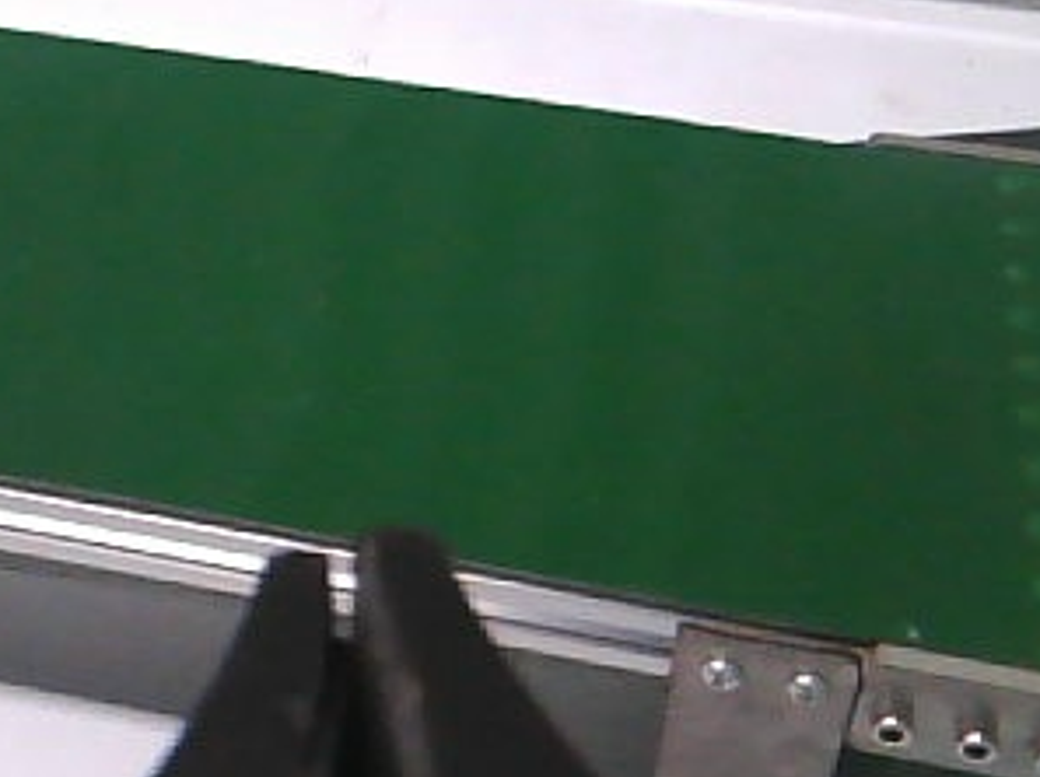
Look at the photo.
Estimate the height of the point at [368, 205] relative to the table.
Approx. 69 mm.
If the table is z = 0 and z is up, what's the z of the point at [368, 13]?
Approx. 0 mm.
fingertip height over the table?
Approx. 237 mm.
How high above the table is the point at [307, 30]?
Approx. 0 mm.
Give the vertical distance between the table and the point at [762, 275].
Approx. 68 mm.
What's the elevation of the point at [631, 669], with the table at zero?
Approx. 50 mm.
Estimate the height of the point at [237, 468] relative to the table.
Approx. 68 mm.
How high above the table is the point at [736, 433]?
Approx. 68 mm.
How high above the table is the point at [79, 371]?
Approx. 69 mm.
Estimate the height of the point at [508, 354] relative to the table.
Approx. 68 mm.
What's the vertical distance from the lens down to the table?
Approx. 337 mm.
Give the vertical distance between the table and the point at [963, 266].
Approx. 68 mm.
